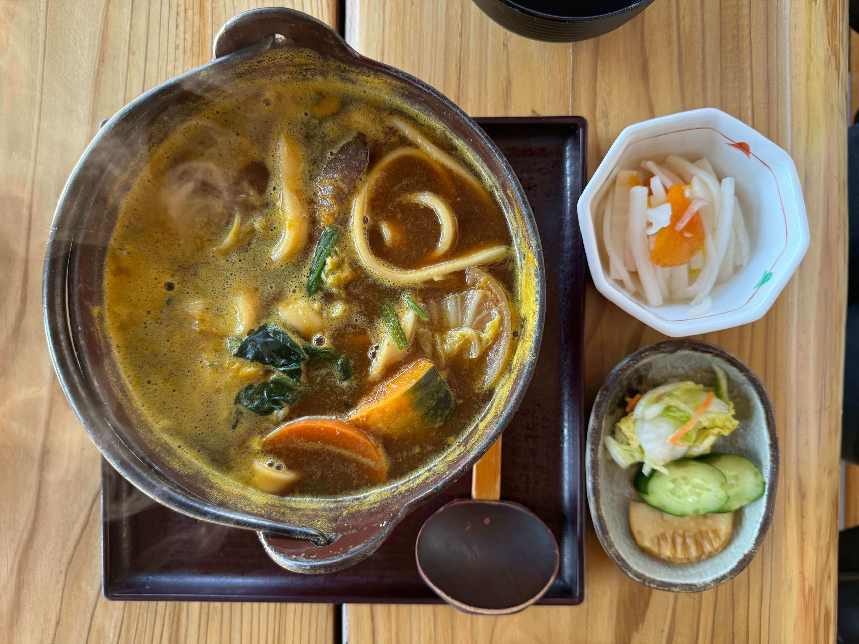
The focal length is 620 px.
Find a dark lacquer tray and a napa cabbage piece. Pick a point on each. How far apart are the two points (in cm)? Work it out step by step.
Dark lacquer tray: at (527, 443), depth ≈ 32.1 cm
Napa cabbage piece: at (666, 423), depth ≈ 31.1 cm
Gap across the image ≈ 6.9 cm
Depth gap = 32.1 - 31.1 = 1.0 cm
Distance = √(gap across the image² + depth gap²) = √(6.9² + 1.0²) = 7.0 cm
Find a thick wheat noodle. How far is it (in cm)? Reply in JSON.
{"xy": [414, 272], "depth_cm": 28.8}
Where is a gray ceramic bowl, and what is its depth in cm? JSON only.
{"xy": [739, 443], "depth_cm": 33.3}
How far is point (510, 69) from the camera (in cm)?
32.8
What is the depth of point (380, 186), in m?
0.291
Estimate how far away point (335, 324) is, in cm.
28.7
